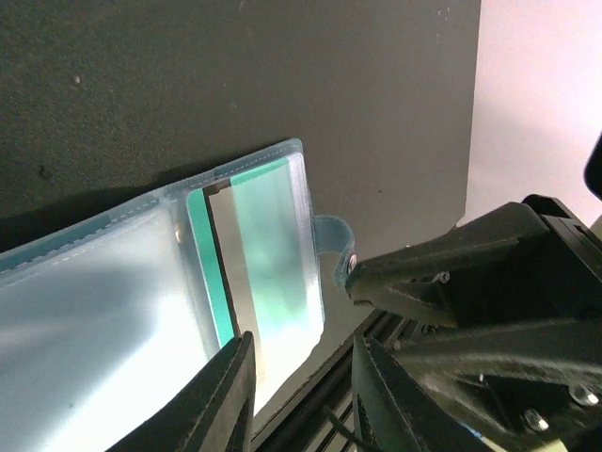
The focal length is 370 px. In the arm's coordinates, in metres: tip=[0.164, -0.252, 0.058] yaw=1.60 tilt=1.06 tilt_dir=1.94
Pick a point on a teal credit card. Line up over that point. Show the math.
Teal credit card: at (267, 250)
Spot straight below the gripper: (194, 323)
Error right in the picture ~ 0.038 m
Error up in the picture ~ 0.017 m
Picture right, in the arm's axes = (cos(yaw), sin(yaw)) = (cos(1.60), sin(1.60)) = (-0.029, 1.000)
Picture up, in the arm's axes = (-sin(yaw), cos(yaw)) = (-1.000, -0.029)
Move = error right * picture right + error up * picture up = 0.038 * (-0.029, 1.000) + 0.017 * (-1.000, -0.029) = (-0.018, 0.038) m
Target = tip + move = (0.164, -0.252) + (-0.018, 0.038) = (0.146, -0.214) m
Distance to move = sqrt((-0.018)**2 + 0.038**2) = 0.042 m
Lined up before the move (within 0.02 m)? 0.042 >= 0.02, so no
